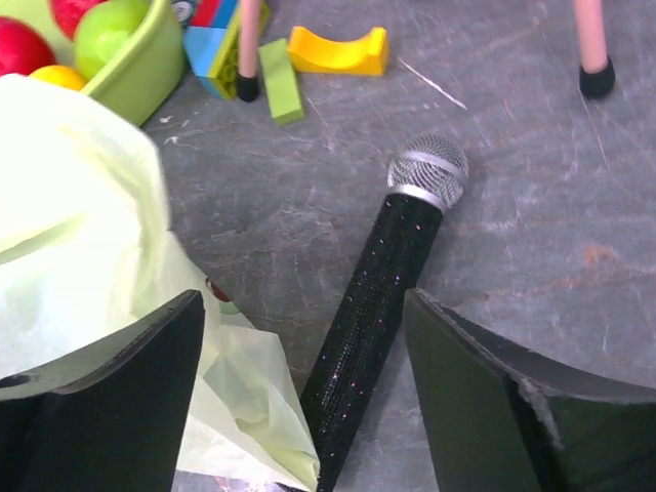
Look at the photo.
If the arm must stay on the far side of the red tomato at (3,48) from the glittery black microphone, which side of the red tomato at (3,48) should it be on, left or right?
left
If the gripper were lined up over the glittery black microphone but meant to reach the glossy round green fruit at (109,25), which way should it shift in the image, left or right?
left
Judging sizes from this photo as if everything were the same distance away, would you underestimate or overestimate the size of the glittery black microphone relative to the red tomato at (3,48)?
overestimate
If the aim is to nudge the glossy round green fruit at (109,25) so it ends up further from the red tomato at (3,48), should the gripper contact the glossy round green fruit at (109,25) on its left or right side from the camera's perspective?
left
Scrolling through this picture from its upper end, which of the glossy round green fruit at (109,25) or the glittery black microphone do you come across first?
the glossy round green fruit
